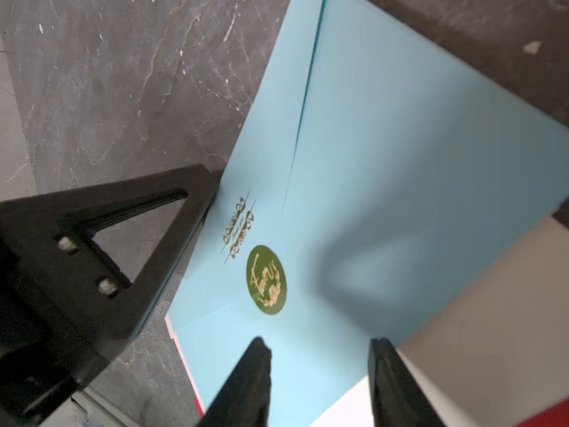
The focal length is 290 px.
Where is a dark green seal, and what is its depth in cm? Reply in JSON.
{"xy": [266, 272], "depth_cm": 14.7}
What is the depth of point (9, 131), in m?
0.405
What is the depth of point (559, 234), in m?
0.079
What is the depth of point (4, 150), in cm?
40.0
